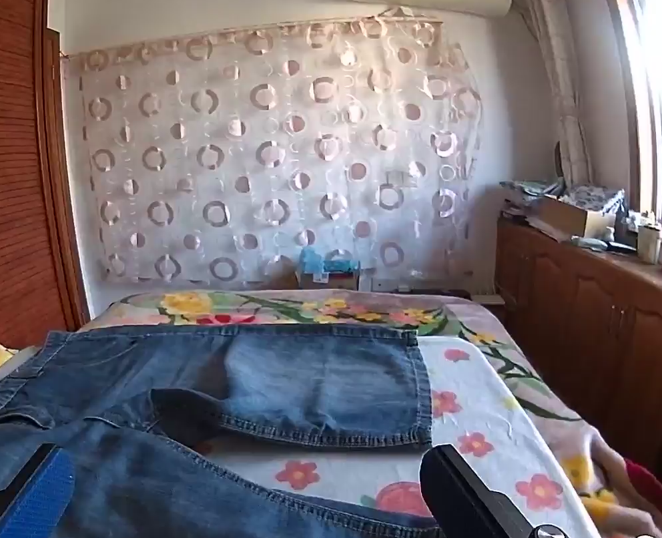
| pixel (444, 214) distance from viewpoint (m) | 2.01 |
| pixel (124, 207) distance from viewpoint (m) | 2.03 |
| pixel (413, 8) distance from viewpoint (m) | 1.77 |
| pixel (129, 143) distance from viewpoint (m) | 1.95 |
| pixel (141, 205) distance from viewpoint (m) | 2.03 |
